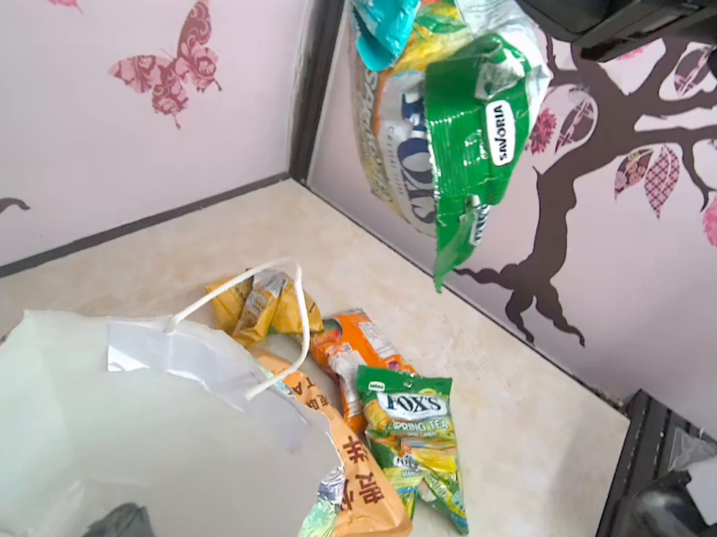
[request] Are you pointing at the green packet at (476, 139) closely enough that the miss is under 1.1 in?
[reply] No.
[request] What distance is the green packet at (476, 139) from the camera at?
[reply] 7.0 in.
